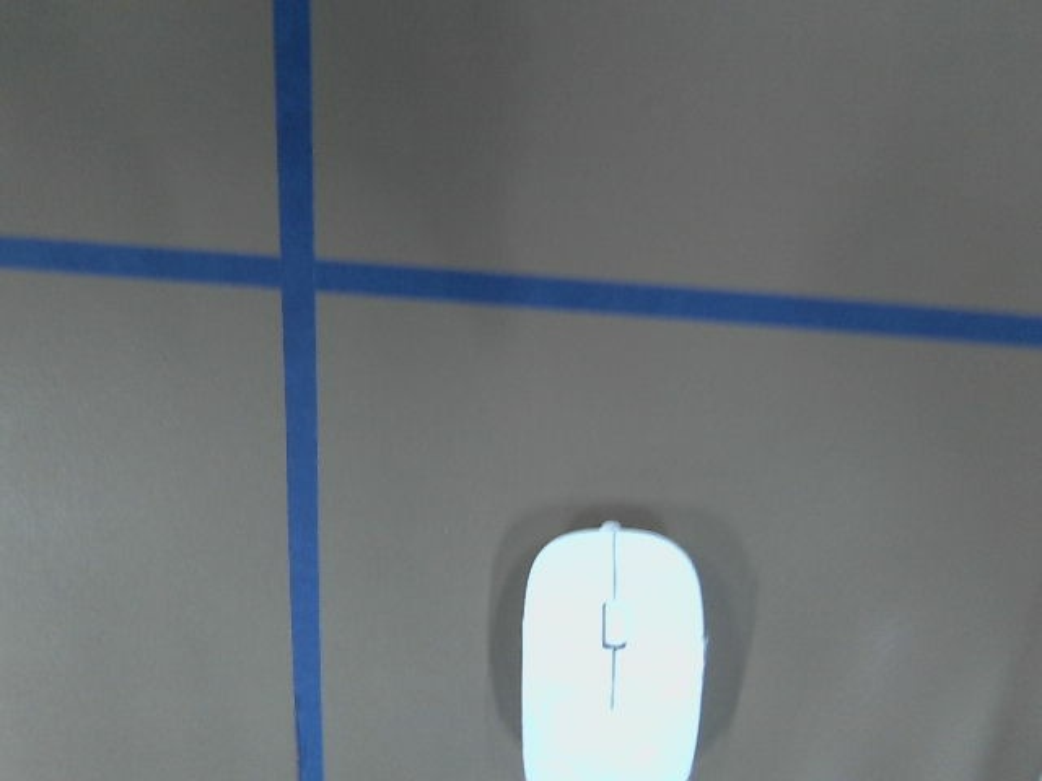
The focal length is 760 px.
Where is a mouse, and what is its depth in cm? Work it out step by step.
Pixel: (612, 625)
Edge pixels: (523, 650), (704, 650)
Size in pixels = 704 - 523 = 181 px
Real size: about 5.5 cm
Distance = focal length * real size / size in pixels = 760 * 5.5 / 181 = 23.1 cm
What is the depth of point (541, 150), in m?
0.202
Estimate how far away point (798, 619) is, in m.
0.250
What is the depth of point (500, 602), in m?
0.251
